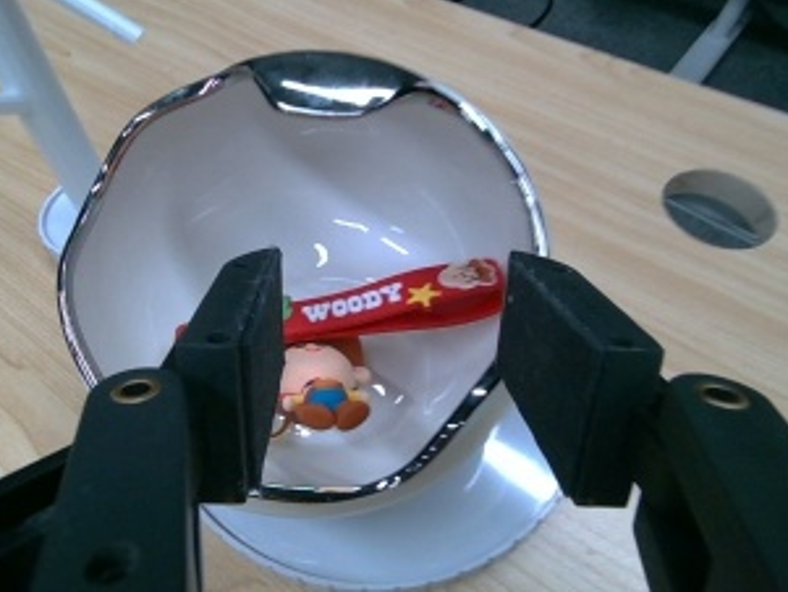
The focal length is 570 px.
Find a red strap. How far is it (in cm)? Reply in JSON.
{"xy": [388, 302], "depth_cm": 17.9}
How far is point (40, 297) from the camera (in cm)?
25.7
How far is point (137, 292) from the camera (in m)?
0.18
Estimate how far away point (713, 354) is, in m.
0.23
